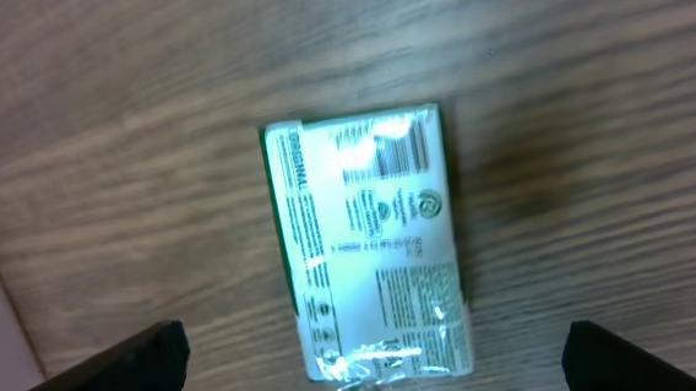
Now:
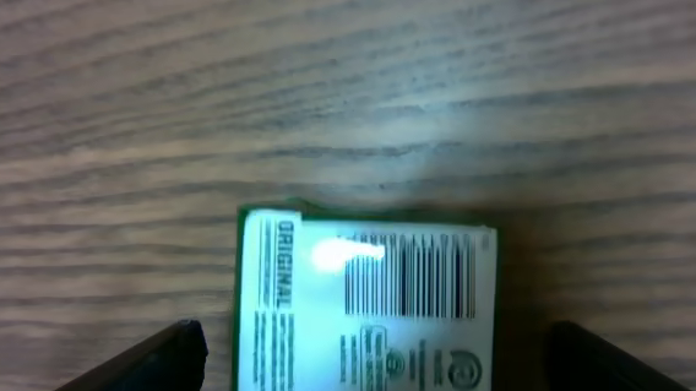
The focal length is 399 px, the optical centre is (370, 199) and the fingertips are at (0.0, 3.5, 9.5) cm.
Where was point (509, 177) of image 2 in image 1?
[449, 67]
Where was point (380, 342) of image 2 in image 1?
[371, 198]
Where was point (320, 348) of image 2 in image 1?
[333, 211]
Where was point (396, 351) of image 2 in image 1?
[383, 201]
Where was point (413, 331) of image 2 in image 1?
[392, 186]
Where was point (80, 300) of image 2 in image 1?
[162, 228]
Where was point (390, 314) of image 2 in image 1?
[374, 178]
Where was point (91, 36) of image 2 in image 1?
[111, 28]
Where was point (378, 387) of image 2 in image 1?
[376, 228]
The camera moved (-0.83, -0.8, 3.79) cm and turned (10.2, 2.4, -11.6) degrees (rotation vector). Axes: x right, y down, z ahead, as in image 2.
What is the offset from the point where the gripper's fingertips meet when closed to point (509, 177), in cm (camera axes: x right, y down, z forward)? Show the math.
In image 1: (449, 67)
Lens distortion: small
With the camera's turn undone = (449, 67) rotated by (-10.2, -2.4, 11.6) degrees = (446, 158)
Parallax in x = 446 - 509 = -63 px
Pixels from centre = 446 - 370 = 76 px
Depth = (focal length * move right - pixels from centre * move ahead) / parallax = (399 * (-0.83) - 76 * 3.79) / (-63) = (-331.17 - 288.04) / (-63) = -619.21 / (-63) = 9.8 cm
Right of the camera = (x - centre x) * depth / focal length = (509 - 370) * 9.8 / 399 = 3.4 cm
Down from the camera = (y - centre y) * depth / focal length = (177 - 199) * 9.8 / 399 = -0.5 cm
Offset = (right, down, depth) - fingertips = (3.4, -0.5, 9.8) - (0.0, 3.5, 9.5) = (3.4, -4.0, 0.3) cm
If I closed now, would that point be between the fingertips? no
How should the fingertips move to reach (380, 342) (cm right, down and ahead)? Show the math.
In image 1: (371, 198)
Lens distortion: small
With the camera's turn undone = (371, 198) rotated by (-10.2, -2.4, 11.6) degrees = (347, 268)
Parallax in y = 268 - 342 = -74 px
Pixels from centre = 268 - 199 = 69 px
Depth = (focal length * move down - pixels from centre * move ahead) / parallax = (399 * (-0.8) - 69 * 3.79) / (-74) = (-319.2 - 261.51) / (-74) = -580.71 / (-74) = 7.8 cm
Right of the camera = (x - centre x) * depth / focal length = (380 - 370) * 7.8 / 399 = 0.2 cm
Down from the camera = (y - centre y) * depth / focal length = (342 - 199) * 7.8 / 399 = 2.8 cm
Offset = (right, down, depth) - fingertips = (0.2, 2.8, 7.8) - (0.0, 3.5, 9.5) = (0.2, -0.7, -1.7) cm
If I closed now, would that point be between the fingertips? maybe
